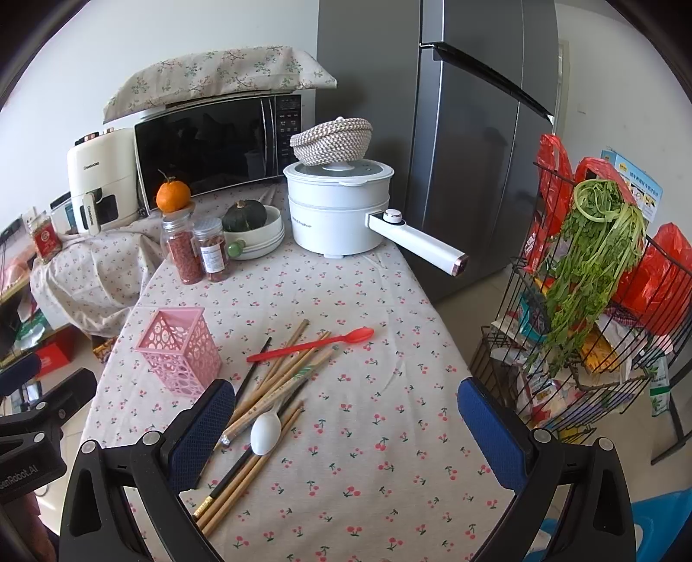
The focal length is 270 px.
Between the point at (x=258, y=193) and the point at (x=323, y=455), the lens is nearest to the point at (x=323, y=455).
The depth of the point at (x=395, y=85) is 49 centimetres.
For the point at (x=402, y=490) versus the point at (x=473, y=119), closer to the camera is the point at (x=402, y=490).
